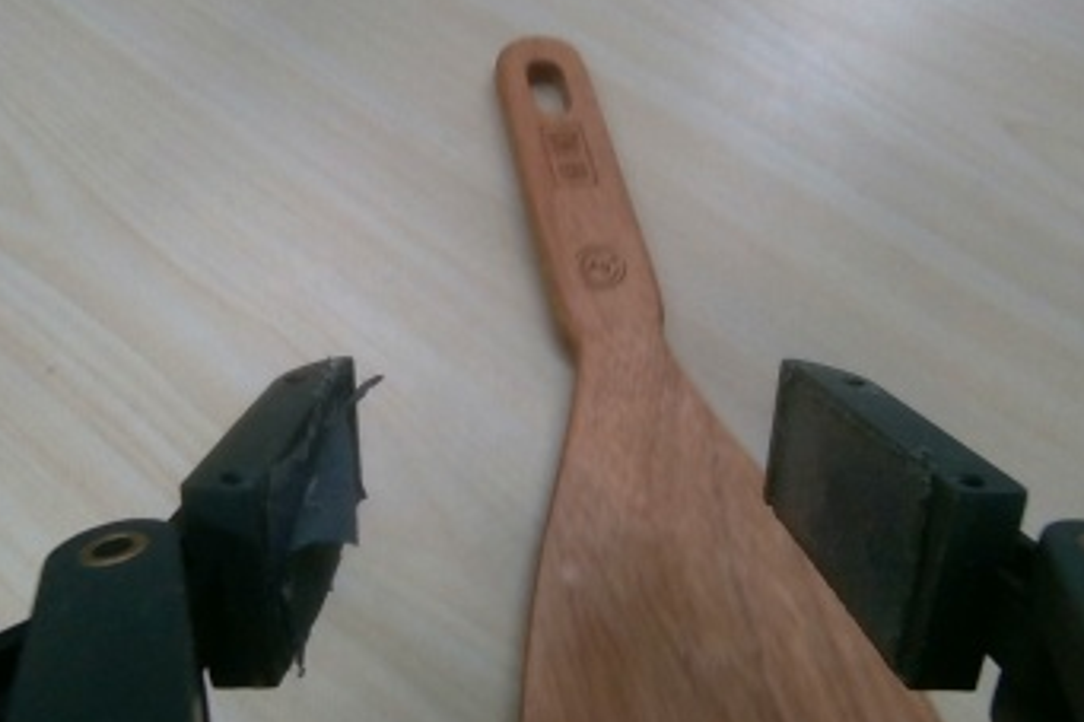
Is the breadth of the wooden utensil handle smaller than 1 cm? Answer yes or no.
no

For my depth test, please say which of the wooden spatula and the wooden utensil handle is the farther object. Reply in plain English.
The more distant is the wooden utensil handle.

